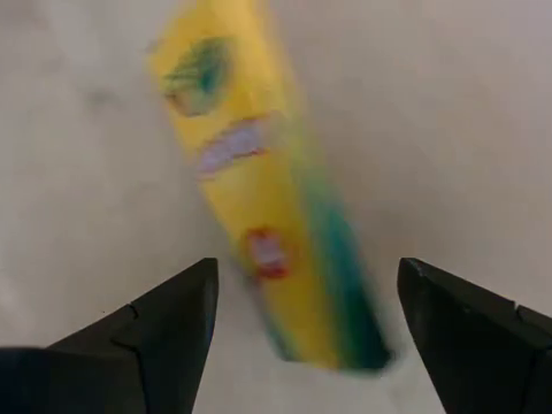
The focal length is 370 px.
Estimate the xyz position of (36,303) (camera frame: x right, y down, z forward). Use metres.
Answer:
(-0.078, 0.031, 0.119)

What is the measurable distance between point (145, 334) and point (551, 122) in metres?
0.134

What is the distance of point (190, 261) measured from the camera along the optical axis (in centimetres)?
12.0

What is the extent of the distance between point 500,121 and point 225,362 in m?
0.119

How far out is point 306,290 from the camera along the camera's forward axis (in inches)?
3.63

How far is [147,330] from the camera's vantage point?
0.063 meters

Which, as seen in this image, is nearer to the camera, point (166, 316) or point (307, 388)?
point (166, 316)

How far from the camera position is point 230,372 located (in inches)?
4.83

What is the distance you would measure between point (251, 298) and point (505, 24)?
0.119 meters

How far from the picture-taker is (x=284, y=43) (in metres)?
0.116

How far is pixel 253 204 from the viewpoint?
90 mm

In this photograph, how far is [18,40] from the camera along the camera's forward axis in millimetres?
114

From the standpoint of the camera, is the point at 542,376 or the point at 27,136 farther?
the point at 27,136

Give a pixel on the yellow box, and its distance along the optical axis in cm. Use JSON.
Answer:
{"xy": [270, 197], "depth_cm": 8.9}

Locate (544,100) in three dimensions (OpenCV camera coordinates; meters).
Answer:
(0.086, -0.034, 0.119)

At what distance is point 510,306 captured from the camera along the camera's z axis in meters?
0.074

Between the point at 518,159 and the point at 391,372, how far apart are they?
8.1 cm

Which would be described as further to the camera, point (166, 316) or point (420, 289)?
point (420, 289)
